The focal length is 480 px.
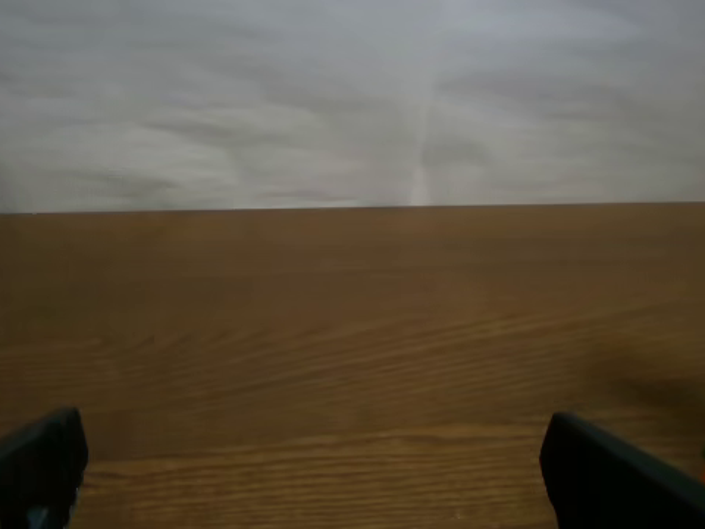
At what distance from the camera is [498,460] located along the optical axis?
31.6cm

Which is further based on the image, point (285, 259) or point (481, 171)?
point (481, 171)

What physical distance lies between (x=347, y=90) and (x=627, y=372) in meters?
0.42

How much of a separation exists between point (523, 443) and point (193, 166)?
47.8 centimetres

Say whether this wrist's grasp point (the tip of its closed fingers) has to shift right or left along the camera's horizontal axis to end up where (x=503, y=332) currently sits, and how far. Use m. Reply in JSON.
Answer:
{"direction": "right", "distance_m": 0.144}

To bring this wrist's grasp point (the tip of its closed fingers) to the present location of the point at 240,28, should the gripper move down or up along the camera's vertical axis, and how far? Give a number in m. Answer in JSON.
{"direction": "up", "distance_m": 0.302}

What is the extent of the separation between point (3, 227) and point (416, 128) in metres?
0.53

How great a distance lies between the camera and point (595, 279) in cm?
55.0

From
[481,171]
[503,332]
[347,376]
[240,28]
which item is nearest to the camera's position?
[347,376]

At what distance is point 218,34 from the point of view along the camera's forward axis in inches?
20.57

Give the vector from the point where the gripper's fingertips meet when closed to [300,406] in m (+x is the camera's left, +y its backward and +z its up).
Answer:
(0.029, -0.242, -0.065)

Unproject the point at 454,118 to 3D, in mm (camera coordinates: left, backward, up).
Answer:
(-133, -642, 193)

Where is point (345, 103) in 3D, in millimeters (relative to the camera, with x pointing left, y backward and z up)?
(9, -598, 201)

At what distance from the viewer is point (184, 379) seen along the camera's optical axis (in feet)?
1.14

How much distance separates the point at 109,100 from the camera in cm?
52.7

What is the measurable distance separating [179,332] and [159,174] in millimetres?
275

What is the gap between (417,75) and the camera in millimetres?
601

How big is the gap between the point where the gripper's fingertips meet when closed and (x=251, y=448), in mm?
228

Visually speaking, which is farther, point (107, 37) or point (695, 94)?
point (695, 94)

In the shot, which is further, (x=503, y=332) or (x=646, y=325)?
(x=646, y=325)

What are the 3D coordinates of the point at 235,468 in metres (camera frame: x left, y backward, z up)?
(0.072, -0.287, -0.125)

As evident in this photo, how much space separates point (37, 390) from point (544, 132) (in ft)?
2.19

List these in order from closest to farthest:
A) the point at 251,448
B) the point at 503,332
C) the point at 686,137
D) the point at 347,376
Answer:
the point at 251,448, the point at 347,376, the point at 503,332, the point at 686,137

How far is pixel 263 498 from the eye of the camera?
27.1 centimetres

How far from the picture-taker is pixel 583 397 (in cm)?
38.0

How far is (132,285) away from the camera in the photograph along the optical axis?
44.9 centimetres

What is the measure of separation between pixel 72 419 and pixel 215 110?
1.747ft
